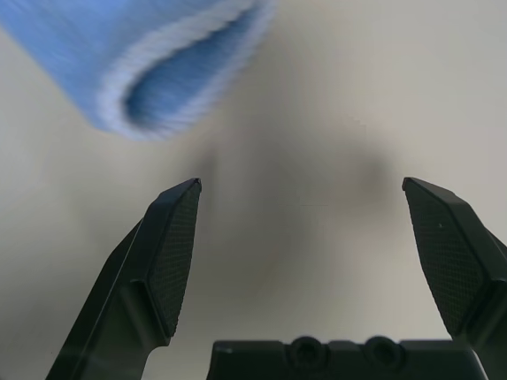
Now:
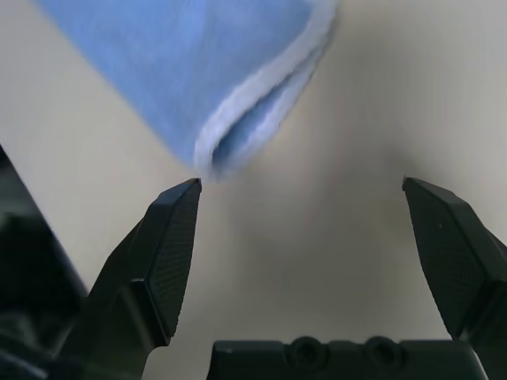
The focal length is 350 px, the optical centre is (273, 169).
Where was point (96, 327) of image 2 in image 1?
on the gripper
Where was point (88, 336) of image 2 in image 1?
on the gripper
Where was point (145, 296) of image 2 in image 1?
on the gripper
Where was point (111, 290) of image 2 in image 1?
on the gripper
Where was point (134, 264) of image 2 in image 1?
on the gripper
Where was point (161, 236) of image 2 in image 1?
on the gripper
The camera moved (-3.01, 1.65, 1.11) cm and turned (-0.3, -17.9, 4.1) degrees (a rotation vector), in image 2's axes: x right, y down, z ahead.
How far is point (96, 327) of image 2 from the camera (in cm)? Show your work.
Match in image 1: it moves with the camera, so can't triangulate
Estimated depth ≈ 6.7 cm
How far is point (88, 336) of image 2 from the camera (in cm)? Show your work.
Match in image 1: it moves with the camera, so can't triangulate
Estimated depth ≈ 6.6 cm
